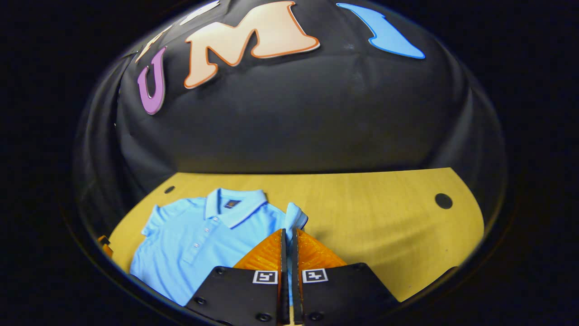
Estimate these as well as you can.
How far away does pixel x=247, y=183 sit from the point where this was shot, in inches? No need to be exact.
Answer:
16
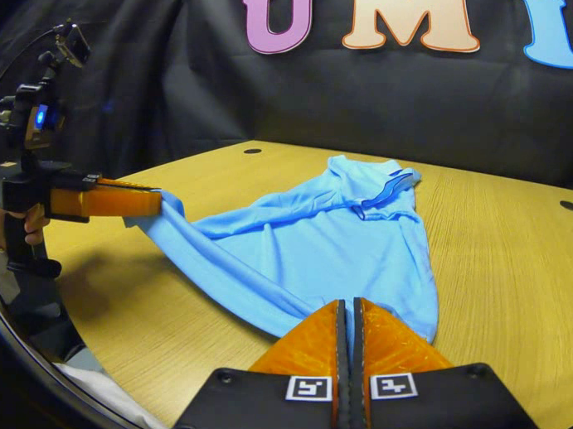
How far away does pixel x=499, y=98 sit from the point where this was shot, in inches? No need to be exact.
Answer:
17
